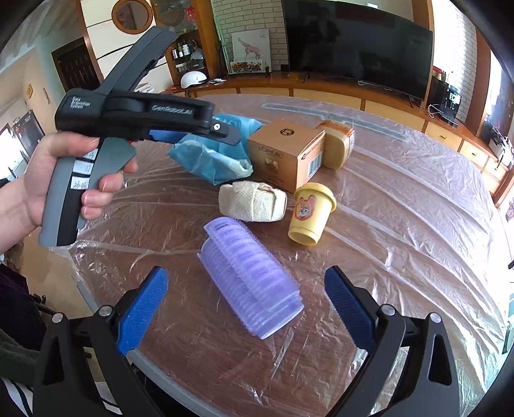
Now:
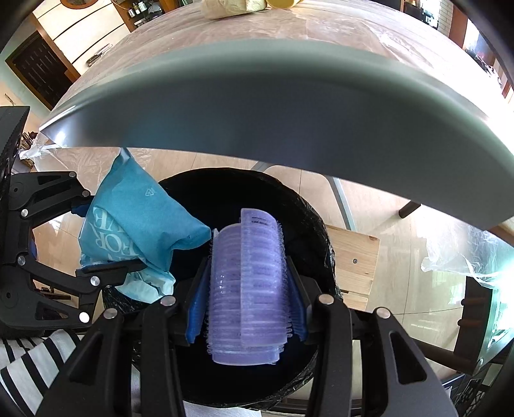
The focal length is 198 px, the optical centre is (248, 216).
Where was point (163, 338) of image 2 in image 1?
on the gripper
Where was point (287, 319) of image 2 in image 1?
moved
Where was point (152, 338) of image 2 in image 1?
on the gripper
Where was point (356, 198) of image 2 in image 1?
hidden
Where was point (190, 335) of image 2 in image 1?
on the gripper
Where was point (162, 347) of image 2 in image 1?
on the gripper
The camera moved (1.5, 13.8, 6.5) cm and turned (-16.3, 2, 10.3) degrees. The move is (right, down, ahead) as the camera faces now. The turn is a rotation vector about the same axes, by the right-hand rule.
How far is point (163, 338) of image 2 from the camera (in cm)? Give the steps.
In image 1: it moves with the camera, so can't triangulate
Depth by eye ≈ 5.1 cm
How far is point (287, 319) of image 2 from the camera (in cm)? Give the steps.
In image 1: it moved, so can't triangulate
Depth by eye ≈ 7.5 cm
